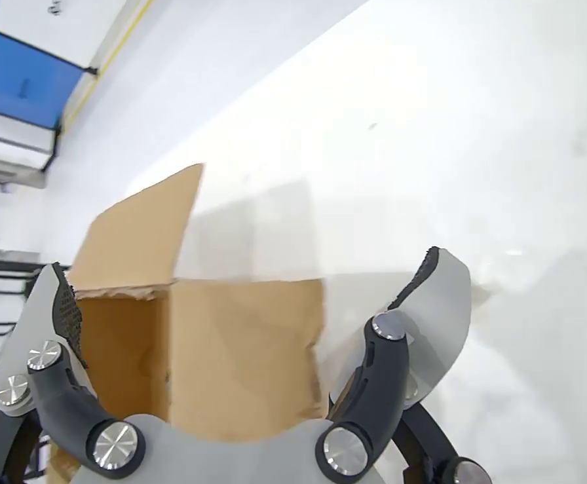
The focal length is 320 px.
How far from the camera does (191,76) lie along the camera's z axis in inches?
74.42

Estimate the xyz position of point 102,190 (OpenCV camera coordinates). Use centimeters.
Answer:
(-174.6, -44.8, 259.1)

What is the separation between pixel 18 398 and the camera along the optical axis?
0.067 m

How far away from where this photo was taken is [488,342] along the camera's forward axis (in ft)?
0.833

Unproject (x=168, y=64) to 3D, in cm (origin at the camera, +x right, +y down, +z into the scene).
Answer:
(-91.2, -126.6, 209.6)

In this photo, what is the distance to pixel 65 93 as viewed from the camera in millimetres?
3256

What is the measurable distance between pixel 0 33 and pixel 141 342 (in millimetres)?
3848

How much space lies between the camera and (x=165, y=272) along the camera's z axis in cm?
24.7

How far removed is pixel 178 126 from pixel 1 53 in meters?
2.588

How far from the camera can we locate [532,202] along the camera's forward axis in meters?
0.247

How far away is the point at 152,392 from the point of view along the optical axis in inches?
16.82

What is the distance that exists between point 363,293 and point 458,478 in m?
0.248

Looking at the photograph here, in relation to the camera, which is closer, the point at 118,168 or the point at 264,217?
the point at 264,217

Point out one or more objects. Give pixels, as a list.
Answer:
- box [232, 342]

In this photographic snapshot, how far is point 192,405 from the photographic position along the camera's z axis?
221 mm

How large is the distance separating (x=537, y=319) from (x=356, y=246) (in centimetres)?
15.2

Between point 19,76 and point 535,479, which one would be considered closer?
point 535,479

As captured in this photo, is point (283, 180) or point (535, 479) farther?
point (283, 180)
